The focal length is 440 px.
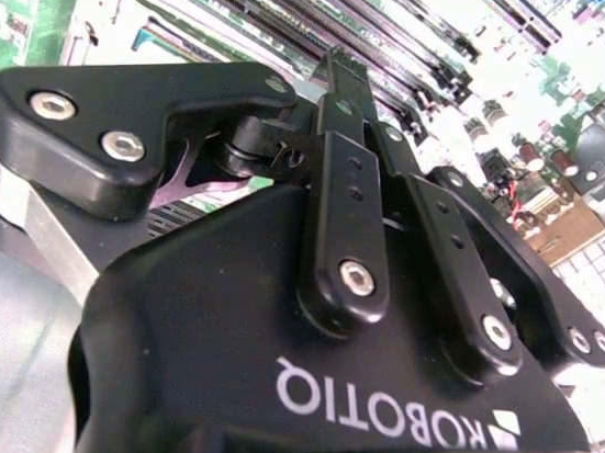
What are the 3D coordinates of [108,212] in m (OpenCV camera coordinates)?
(-0.032, -0.002, 0.071)

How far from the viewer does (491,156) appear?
7.52 inches

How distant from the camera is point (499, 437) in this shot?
0.204 feet

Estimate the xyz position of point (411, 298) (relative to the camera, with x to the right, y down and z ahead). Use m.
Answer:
(0.019, 0.013, 0.076)

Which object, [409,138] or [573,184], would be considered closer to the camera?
[409,138]

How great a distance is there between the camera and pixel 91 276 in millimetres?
67

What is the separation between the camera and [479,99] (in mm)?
154

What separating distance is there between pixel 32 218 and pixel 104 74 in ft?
0.099

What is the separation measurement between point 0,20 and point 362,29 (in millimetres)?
125

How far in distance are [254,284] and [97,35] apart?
129mm

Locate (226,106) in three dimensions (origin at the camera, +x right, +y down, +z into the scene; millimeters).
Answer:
(-16, -26, 95)

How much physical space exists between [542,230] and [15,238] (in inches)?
7.83

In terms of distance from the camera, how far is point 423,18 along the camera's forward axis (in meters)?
0.152

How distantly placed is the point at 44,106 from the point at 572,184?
0.654 feet

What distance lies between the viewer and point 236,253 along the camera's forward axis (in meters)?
0.066

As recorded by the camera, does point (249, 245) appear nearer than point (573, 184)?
Yes

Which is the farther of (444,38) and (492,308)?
(444,38)

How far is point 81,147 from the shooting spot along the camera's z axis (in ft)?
0.219

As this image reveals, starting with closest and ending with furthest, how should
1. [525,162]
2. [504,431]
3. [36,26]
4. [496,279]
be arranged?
[504,431] → [496,279] → [36,26] → [525,162]

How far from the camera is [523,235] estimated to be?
0.202 m

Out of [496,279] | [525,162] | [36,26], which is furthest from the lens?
[525,162]

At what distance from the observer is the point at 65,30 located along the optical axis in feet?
0.497

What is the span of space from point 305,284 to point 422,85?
12.7 cm
